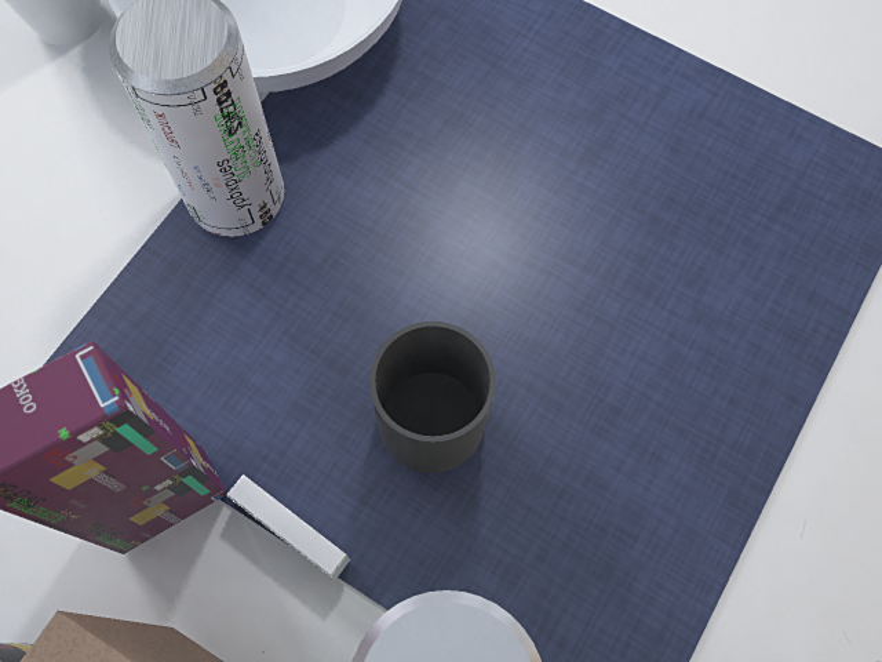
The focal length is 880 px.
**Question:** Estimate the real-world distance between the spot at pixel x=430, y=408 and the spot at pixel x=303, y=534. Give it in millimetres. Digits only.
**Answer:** 88

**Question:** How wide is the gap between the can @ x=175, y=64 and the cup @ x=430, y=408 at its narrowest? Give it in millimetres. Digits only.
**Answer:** 111

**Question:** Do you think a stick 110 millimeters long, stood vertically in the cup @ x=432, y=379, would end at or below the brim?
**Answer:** Nope.

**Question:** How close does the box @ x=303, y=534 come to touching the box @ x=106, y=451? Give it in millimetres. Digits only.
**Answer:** 5

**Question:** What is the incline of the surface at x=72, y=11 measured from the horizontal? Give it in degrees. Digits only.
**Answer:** 81

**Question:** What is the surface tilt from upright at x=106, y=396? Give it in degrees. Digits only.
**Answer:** 90

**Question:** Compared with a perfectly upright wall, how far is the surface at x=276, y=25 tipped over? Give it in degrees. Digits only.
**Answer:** 90

